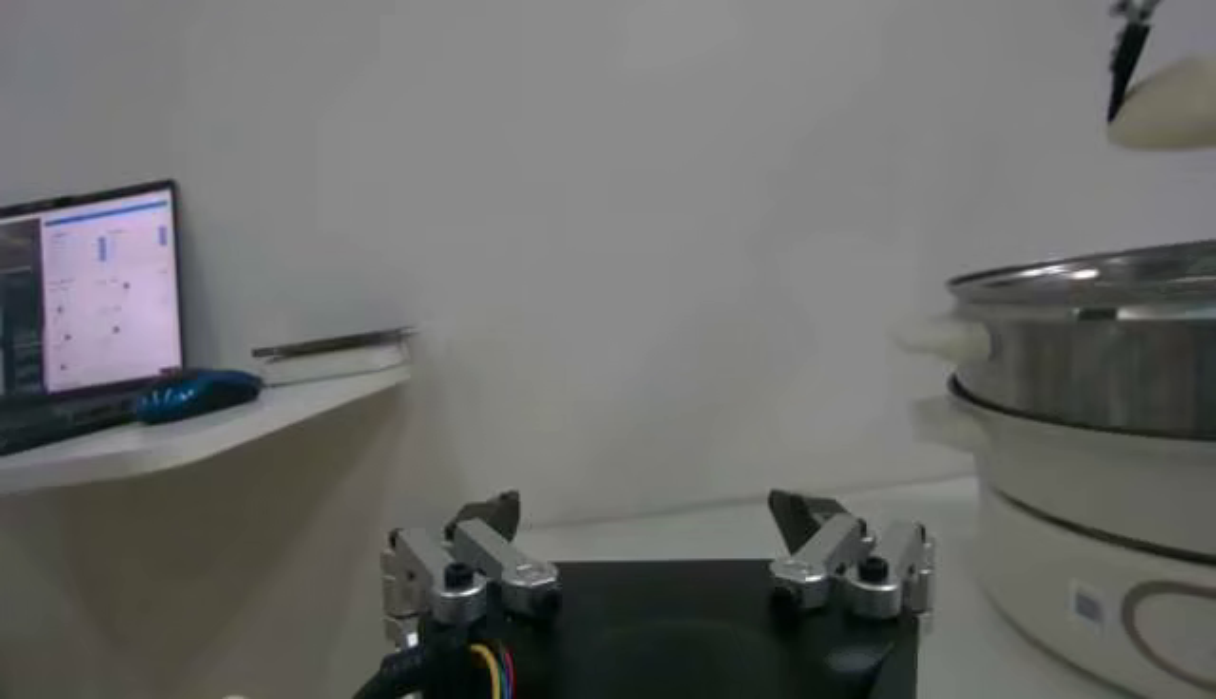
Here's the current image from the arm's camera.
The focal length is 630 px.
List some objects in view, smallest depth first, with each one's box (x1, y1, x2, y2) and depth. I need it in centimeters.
1. white electric steamer pot: [895, 241, 1216, 699]; 30.5 cm
2. blue computer mouse: [135, 370, 264, 424]; 46.5 cm
3. white book: [260, 342, 408, 386]; 62.7 cm
4. laptop: [0, 180, 184, 454]; 67.7 cm

